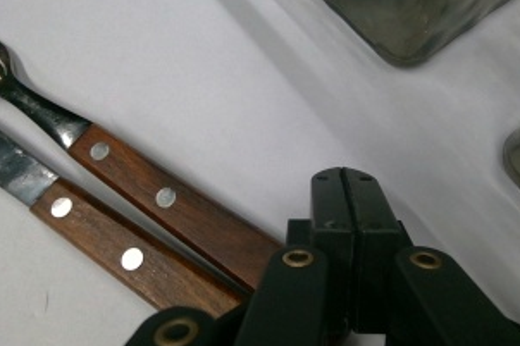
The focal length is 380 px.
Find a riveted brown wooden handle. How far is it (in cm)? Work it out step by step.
Position in the image: (235, 247)
Endpoints: (159, 222), (186, 184)
Size in the image = √((186 - 159)² + (222 - 184)²) = 47 px
Actual size ≈ 1.3 cm
Depth = focal length · actual size / size in the image = 380 · 1.3 / 47 = 10.5 cm
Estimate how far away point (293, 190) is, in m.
0.114
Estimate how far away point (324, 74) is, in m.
0.127
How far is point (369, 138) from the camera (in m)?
0.119
